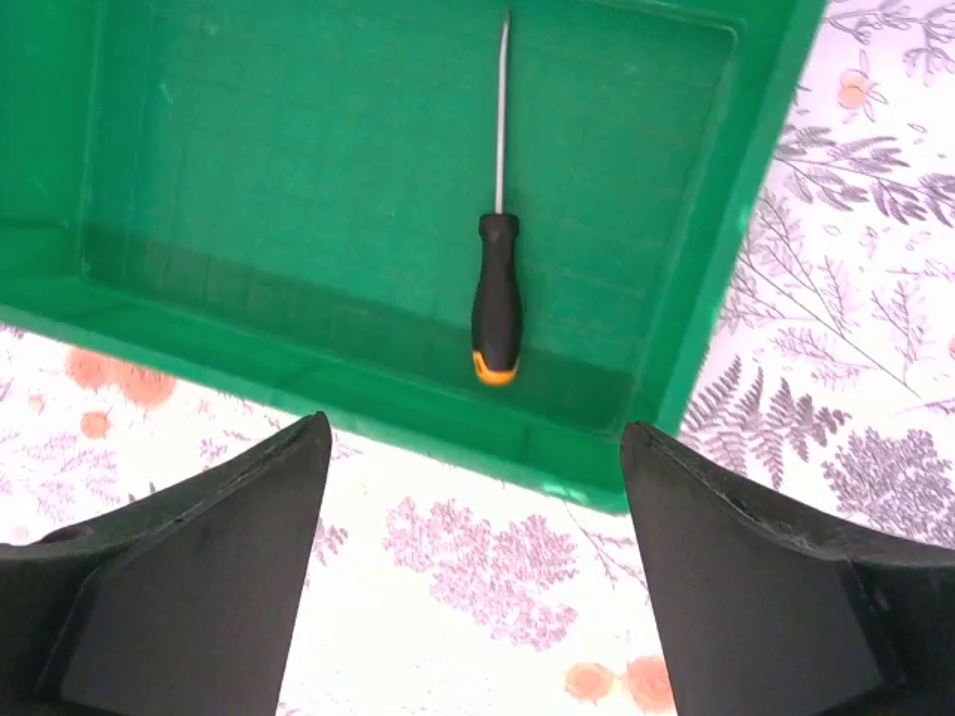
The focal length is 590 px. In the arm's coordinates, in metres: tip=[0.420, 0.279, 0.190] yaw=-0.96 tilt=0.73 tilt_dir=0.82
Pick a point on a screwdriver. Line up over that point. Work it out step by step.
Screwdriver: at (496, 282)
Going straight down, the gripper lands at: (539, 341)
Gap right in the picture ≈ -0.019 m
Gap up in the picture ≈ 0.032 m
Picture right, in the arm's axes = (cos(yaw), sin(yaw)) = (cos(-0.96), sin(-0.96)) = (0.574, -0.819)
Picture up, in the arm's axes = (-sin(yaw), cos(yaw)) = (0.819, 0.574)
Move = gap right × picture right + gap up × picture up = -0.019 × (0.574, -0.819) + 0.032 × (0.819, 0.574) = (0.015, 0.034) m
Goal = tip + move = (0.420, 0.279) + (0.015, 0.034) = (0.435, 0.313) m
Distance to move = √(0.015² + 0.034²) = 0.037 m
Lined up before the move (within 0.02 m)? 0.037 ≥ 0.02, so no
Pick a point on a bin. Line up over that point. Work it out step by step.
Bin: at (224, 148)
Going straight down, the gripper lands at: (539, 341)
Gap right in the picture ≈ -0.177 m
Gap up in the picture ≈ 0.106 m
Picture right, in the arm's axes = (cos(yaw), sin(yaw)) = (cos(-0.96), sin(-0.96)) = (0.574, -0.819)
Picture up, in the arm's axes = (-sin(yaw), cos(yaw)) = (0.819, 0.574)
Move = gap right × picture right + gap up × picture up = -0.177 × (0.574, -0.819) + 0.106 × (0.819, 0.574) = (-0.015, 0.206) m
Goal = tip + move = (0.420, 0.279) + (-0.015, 0.206) = (0.405, 0.485) m
Distance to move = √((-0.015)² + 0.206²) = 0.207 m
Lined up before the move (within 0.02 m)? 0.207 ≥ 0.02, so no
